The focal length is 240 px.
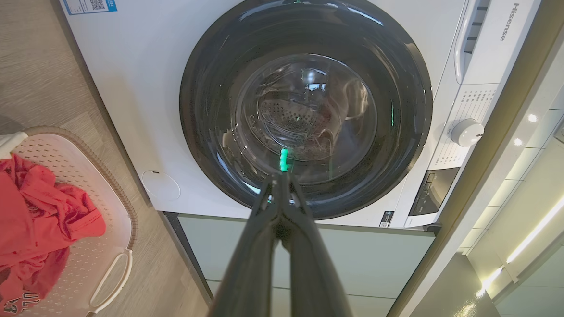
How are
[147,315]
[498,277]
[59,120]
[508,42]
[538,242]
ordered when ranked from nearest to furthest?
[508,42]
[59,120]
[147,315]
[538,242]
[498,277]

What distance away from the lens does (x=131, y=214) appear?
0.47 meters

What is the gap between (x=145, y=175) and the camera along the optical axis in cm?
64.4

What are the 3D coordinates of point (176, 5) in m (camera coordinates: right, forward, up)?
(-0.177, 0.382, 0.258)

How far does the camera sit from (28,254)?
366 mm

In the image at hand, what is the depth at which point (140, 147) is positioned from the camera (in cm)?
58.7

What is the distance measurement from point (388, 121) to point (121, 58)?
0.53 m

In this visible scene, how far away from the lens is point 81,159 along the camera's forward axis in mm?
381

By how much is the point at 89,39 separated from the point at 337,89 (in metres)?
0.49

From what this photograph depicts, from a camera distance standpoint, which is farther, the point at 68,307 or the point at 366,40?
the point at 68,307

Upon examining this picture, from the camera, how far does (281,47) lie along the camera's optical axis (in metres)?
0.40

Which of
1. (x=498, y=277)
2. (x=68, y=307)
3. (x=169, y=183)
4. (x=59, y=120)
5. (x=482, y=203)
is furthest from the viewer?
(x=498, y=277)

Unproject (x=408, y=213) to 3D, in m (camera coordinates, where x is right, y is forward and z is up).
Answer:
(0.319, 0.588, -0.139)

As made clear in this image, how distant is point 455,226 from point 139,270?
0.89 metres

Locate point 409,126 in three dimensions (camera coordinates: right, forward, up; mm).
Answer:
(226, 410, 58)

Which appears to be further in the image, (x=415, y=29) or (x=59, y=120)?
(x=59, y=120)

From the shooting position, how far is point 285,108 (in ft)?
1.59

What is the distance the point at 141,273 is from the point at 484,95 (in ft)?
3.19

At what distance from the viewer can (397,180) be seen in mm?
483

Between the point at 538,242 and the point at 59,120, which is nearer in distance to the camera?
the point at 59,120

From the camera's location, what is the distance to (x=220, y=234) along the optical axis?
780 mm

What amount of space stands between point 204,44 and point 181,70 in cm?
9.1

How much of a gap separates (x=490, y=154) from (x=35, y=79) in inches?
34.68
